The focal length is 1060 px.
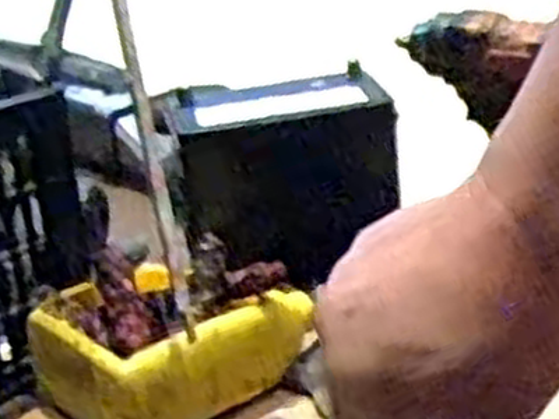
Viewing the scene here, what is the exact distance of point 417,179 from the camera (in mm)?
1137

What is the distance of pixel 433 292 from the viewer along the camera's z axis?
0.331 meters

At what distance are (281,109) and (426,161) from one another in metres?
0.166

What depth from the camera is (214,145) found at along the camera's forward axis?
109.9 centimetres

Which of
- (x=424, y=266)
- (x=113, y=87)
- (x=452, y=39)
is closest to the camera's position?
(x=424, y=266)

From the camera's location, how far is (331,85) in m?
1.171

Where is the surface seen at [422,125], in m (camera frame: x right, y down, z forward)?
(0.153, -0.090, 1.126)

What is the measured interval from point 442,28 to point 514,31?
2.87 inches

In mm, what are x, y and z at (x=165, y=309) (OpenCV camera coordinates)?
(-103, 90, 962)

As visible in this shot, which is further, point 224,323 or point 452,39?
point 452,39

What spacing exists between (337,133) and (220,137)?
0.416ft

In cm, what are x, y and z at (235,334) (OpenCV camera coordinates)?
(-3.8, 10.9, 92.4)

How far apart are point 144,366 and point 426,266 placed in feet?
1.918

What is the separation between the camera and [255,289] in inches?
37.73

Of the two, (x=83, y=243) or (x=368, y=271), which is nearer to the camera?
(x=368, y=271)

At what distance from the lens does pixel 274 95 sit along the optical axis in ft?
3.772

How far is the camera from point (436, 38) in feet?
3.538

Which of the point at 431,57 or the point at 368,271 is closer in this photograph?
the point at 368,271

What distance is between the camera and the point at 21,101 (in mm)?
952

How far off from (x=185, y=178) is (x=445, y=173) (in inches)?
10.87

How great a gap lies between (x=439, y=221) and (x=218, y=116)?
0.768 metres

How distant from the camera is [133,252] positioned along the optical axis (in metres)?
1.290

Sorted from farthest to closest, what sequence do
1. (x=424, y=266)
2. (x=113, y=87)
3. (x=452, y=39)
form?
1. (x=452, y=39)
2. (x=113, y=87)
3. (x=424, y=266)
